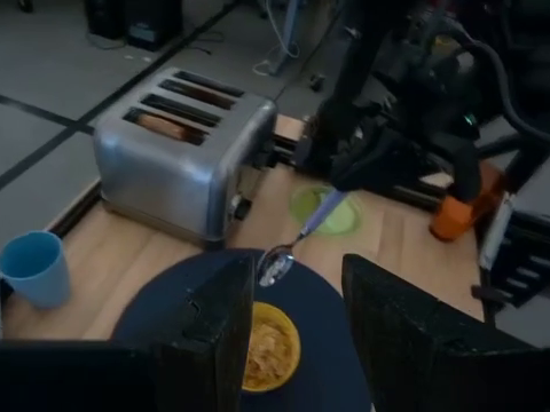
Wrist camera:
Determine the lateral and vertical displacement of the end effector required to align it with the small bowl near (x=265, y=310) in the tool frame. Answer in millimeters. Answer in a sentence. In gripper coordinates, pointing the fingers straight at the small bowl near (x=265, y=310) calls for a shift of 18 millimeters to the left and 266 millimeters down.
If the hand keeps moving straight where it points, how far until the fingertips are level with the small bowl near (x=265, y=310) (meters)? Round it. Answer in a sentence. Along the tool axis, the small bowl near (x=265, y=310) sits beyond the tool tip by 0.36 meters.
